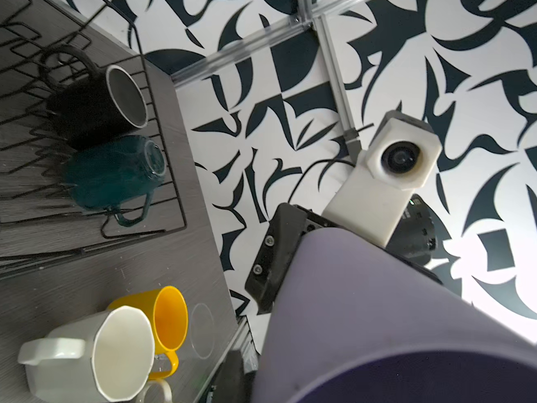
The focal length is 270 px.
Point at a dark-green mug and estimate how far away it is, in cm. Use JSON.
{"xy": [114, 172], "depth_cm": 34.5}
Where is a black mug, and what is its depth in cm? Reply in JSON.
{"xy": [97, 109], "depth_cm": 35.1}
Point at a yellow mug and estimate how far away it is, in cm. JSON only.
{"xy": [163, 317], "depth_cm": 43.0}
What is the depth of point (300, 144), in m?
0.831
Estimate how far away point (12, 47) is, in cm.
36.1
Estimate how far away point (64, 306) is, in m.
0.345
